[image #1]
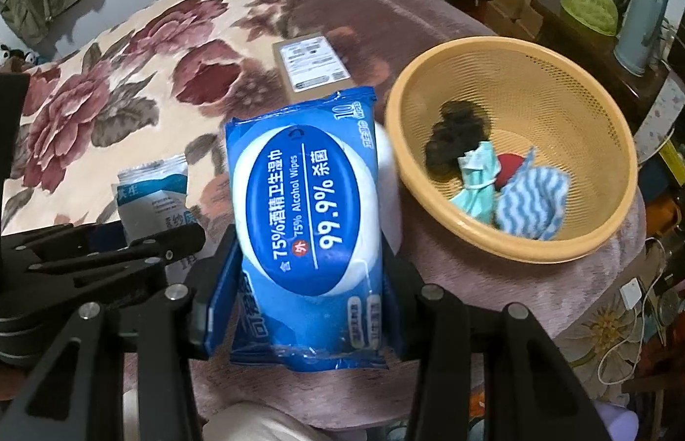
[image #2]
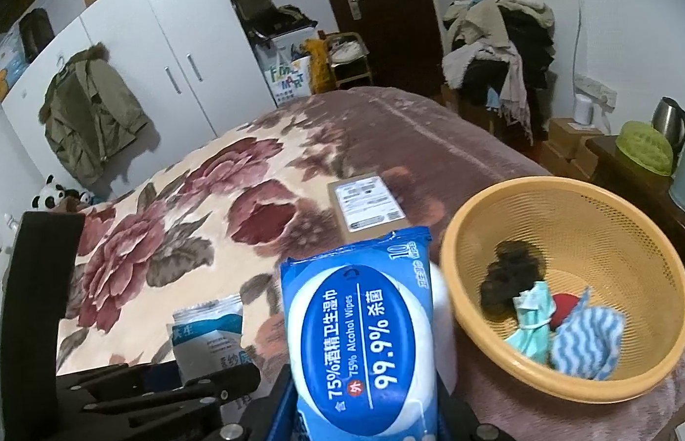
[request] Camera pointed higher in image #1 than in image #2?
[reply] No
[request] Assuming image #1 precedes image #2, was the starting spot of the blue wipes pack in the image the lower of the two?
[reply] No
